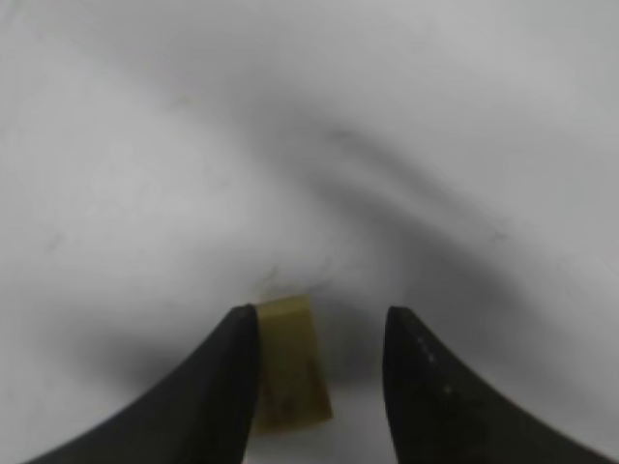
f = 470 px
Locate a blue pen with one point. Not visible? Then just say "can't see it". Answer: can't see it
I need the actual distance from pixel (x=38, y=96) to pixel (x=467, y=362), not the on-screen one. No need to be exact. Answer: The distance separating pixel (x=38, y=96) and pixel (x=467, y=362) is roughly 139 millimeters.
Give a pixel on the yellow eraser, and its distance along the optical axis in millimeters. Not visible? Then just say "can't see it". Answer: (x=289, y=362), 124 millimeters
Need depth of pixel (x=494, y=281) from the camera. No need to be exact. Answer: The depth of pixel (x=494, y=281) is 139 millimeters.
